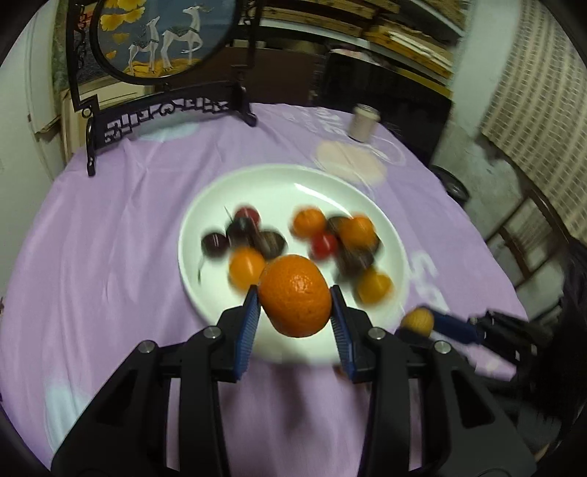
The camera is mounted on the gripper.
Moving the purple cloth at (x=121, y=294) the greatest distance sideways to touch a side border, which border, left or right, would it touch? Right
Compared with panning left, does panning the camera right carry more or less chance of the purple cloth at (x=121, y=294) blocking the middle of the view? Less
